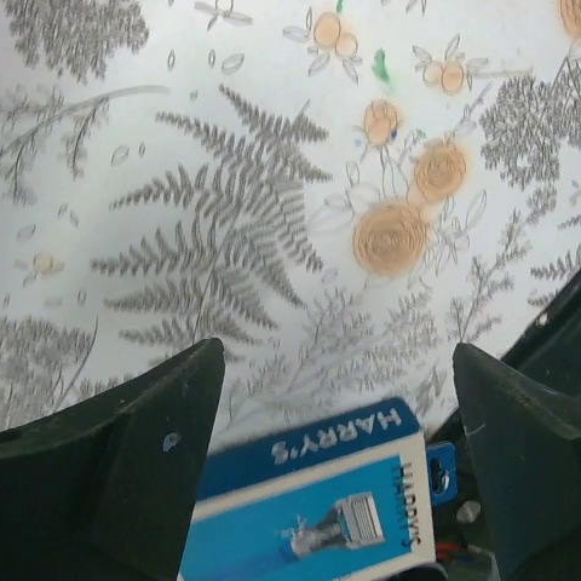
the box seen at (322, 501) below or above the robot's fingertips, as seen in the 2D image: Below.
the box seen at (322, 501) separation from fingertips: 14.9 centimeters.
